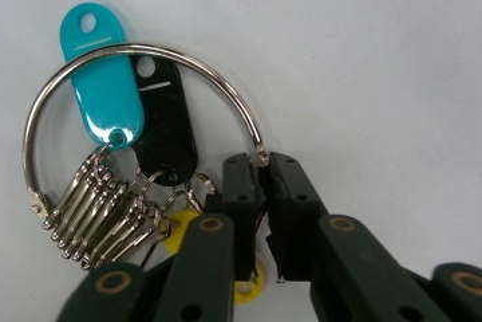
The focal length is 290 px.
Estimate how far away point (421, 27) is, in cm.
9.6
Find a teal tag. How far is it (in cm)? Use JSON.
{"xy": [101, 86], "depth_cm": 9.6}
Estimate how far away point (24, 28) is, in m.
0.099
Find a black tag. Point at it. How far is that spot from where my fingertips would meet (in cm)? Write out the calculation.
Where the fingertips would meet: pixel (256, 177), depth ≈ 11.2 cm
Black tag: pixel (164, 124), depth ≈ 10.0 cm
Ahead = object depth - fingertip depth = 10.0 - 11.2 = -1.2 cm
Right of the fingertips ≈ -3.3 cm
Down from the fingertips ≈ -1.9 cm
Total distance = sqrt(ahead^2 + right^2 + down^2) = sqrt((-1.2)^2 + (-3.3)^2 + (-1.9)^2) = 4.0 cm
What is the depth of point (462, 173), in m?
0.107
